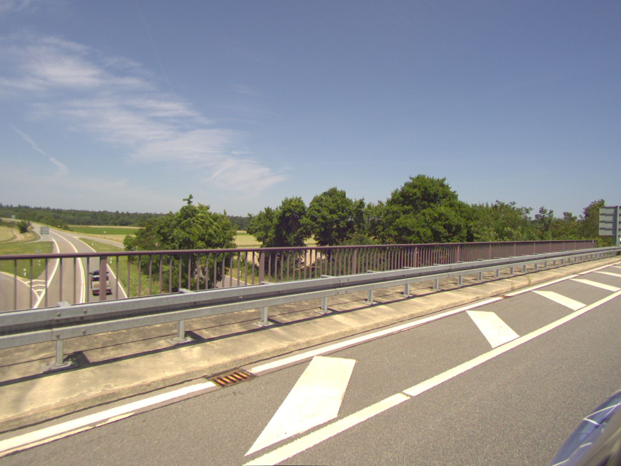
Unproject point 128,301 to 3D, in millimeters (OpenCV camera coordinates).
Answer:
(-17761, 6387, 36660)

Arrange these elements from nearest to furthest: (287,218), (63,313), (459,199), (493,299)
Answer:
(493,299) < (63,313) < (459,199) < (287,218)

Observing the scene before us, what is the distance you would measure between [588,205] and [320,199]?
3249cm

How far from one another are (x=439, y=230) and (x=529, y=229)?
35.2ft

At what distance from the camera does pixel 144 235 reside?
5187 centimetres

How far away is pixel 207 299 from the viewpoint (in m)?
34.1

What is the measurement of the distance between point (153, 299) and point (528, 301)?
3269 cm

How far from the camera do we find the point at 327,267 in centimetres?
793

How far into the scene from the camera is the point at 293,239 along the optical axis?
5531 centimetres

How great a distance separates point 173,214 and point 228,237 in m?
12.7

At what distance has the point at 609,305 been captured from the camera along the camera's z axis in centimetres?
844

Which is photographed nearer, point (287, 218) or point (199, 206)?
point (199, 206)

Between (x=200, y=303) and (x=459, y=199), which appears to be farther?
(x=459, y=199)

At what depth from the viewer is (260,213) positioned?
59.7 meters

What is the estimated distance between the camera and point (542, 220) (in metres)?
40.9

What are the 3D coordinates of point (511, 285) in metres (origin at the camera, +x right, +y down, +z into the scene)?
(5.36, 1.35, 10.68)

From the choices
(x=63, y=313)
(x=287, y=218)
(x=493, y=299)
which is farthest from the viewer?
(x=287, y=218)

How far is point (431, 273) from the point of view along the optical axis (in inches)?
338

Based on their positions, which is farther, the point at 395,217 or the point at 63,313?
the point at 395,217

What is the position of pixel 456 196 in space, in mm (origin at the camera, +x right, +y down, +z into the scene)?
(16005, -3868, 43625)

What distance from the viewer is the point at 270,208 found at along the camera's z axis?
2314 inches

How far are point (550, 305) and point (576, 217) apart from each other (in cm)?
4220

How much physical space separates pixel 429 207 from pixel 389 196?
11.4 m
